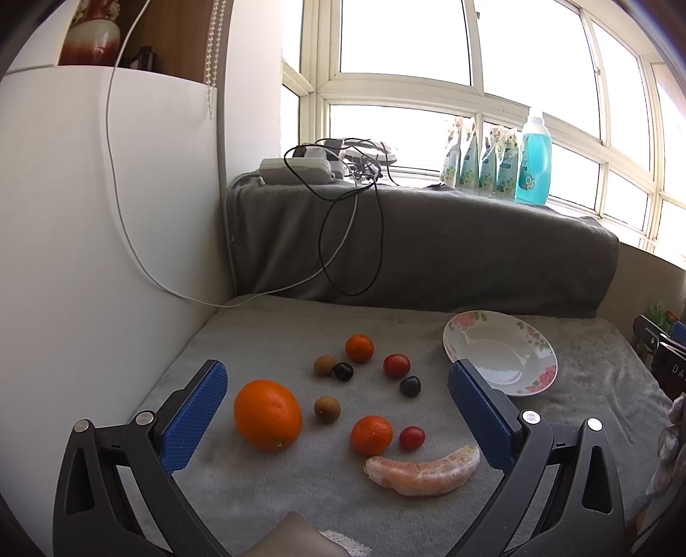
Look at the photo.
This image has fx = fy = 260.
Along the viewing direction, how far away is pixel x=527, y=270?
Looks like 0.394 m.
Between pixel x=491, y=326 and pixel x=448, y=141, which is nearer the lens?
Pixel x=491, y=326 is nearer.
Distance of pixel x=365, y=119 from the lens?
0.997 m.
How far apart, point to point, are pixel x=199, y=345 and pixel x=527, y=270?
approx 0.564 m
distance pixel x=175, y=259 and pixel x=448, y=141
~0.787 m
